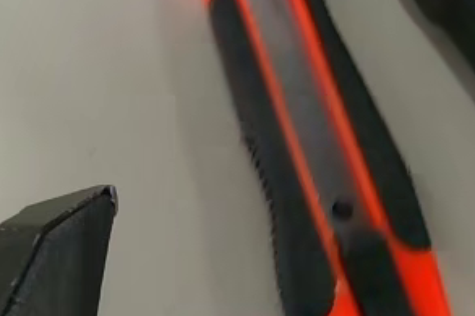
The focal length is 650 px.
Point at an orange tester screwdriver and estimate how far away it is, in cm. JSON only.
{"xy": [367, 311], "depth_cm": 14.7}
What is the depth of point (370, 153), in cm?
16.1
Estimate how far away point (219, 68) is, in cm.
17.5
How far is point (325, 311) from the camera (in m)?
0.15
